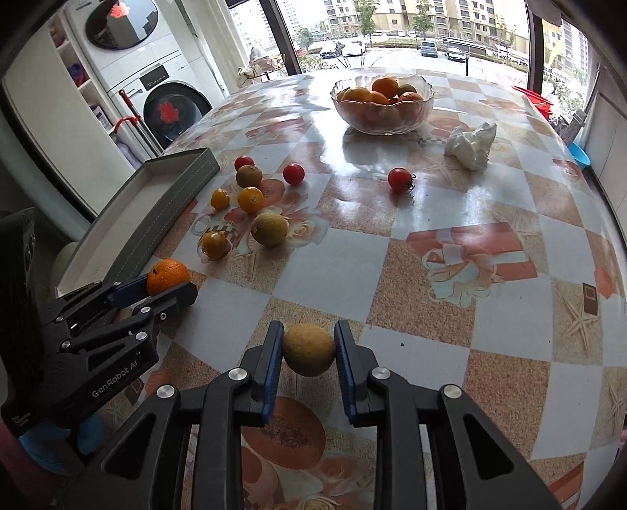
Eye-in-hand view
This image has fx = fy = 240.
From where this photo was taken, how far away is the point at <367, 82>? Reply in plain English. The point at <367, 82> is at a depth of 24.7 cm.
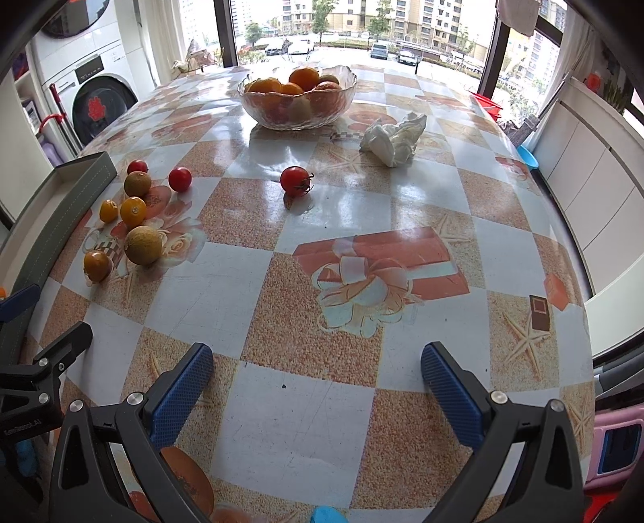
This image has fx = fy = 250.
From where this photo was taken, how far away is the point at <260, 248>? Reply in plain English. The point at <260, 248> is at a depth of 14.3 cm.
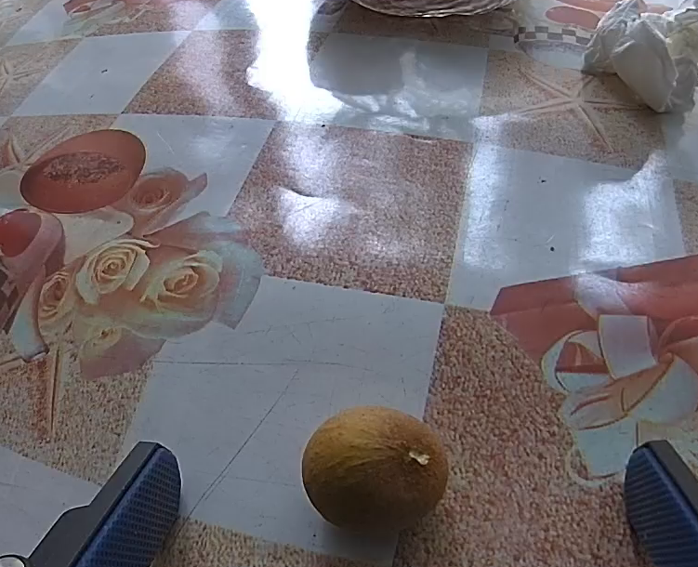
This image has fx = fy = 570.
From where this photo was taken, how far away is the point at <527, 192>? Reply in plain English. The point at <527, 192> is at a depth of 15.9 cm.
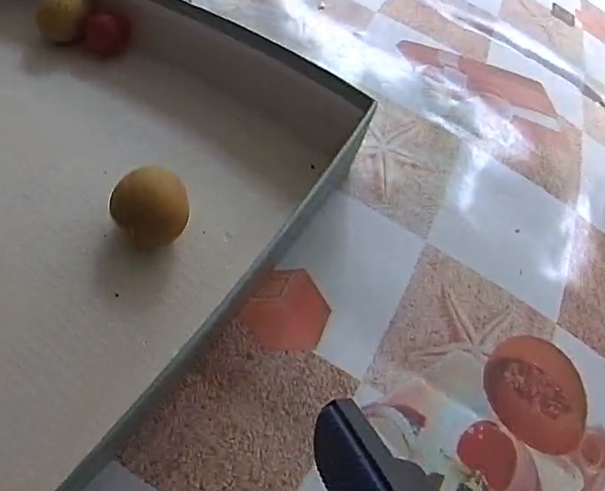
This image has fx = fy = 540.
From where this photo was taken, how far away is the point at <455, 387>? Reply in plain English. The point at <455, 387> is at a depth of 18.0 cm.
